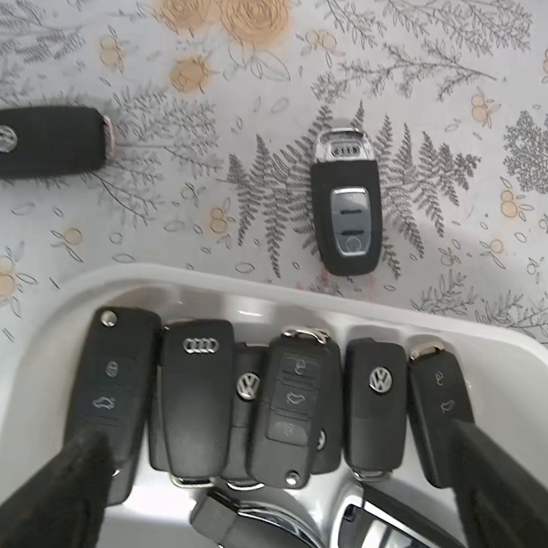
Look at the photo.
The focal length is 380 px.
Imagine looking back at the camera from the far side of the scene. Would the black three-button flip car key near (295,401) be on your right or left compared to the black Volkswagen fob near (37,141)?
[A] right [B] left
[B]
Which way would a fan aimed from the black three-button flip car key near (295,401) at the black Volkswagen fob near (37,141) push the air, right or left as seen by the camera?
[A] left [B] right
[A]
